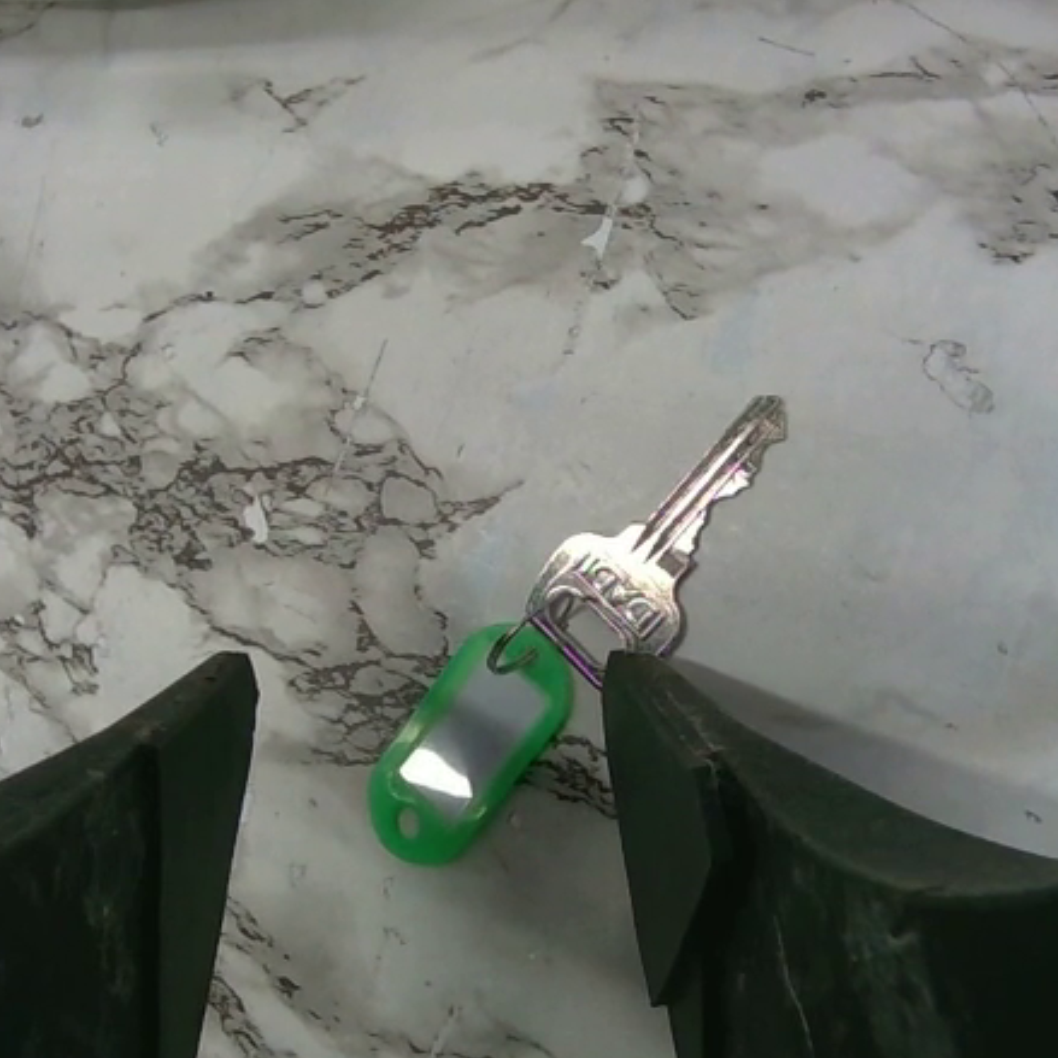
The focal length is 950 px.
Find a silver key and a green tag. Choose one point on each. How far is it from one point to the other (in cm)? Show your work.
Silver key: at (625, 574), depth ≈ 15.5 cm
Green tag: at (480, 729), depth ≈ 16.3 cm
Offset in the image plane ≈ 3.6 cm
Depth offset = 16.3 - 15.5 = 0.8 cm
Total distance = √(offset in the image plane² + depth offset²) = √(3.6² + 0.8²) = 3.7 cm
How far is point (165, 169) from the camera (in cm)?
21.0
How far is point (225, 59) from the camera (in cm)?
20.4
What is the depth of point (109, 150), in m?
0.219
